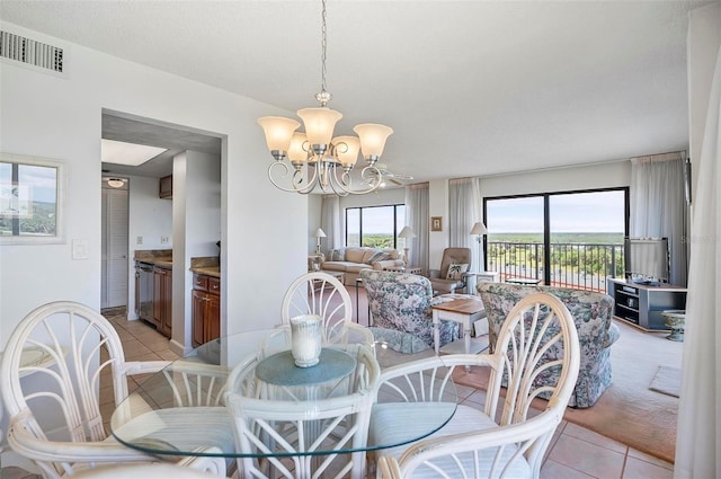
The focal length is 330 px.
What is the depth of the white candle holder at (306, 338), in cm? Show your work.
Edges: (304, 314), (307, 367)
Real size ≈ 22.2 cm
Apparent size = √((307 − 304)² + (367 − 314)²) = 53 px
Distance = focal length × real size ÷ apparent size = 330 × 22.2 ÷ 53 = 138.2 cm
